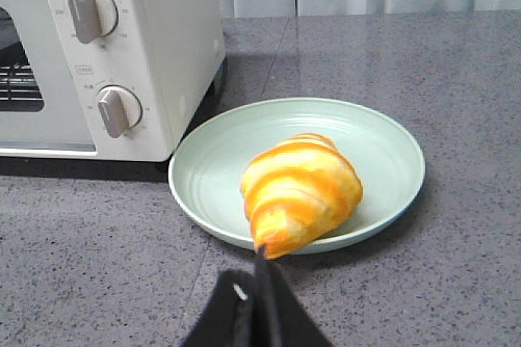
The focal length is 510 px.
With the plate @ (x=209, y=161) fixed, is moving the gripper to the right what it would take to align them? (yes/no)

no

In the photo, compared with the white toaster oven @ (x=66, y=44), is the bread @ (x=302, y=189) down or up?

down

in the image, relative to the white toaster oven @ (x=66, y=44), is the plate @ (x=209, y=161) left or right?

right

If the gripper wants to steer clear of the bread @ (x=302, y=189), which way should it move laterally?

left

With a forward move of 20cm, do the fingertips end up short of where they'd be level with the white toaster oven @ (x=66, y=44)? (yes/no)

yes

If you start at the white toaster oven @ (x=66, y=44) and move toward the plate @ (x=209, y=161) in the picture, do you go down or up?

down

